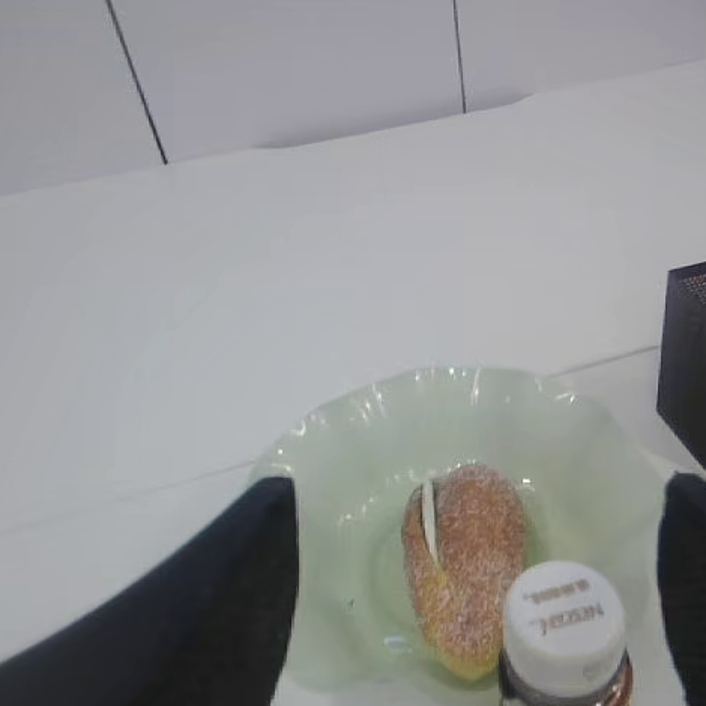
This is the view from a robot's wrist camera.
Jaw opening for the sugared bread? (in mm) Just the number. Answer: 53
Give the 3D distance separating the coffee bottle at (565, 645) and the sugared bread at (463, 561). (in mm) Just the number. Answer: 155
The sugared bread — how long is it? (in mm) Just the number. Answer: 97
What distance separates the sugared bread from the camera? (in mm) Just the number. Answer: 336
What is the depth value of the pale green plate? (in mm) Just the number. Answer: 412
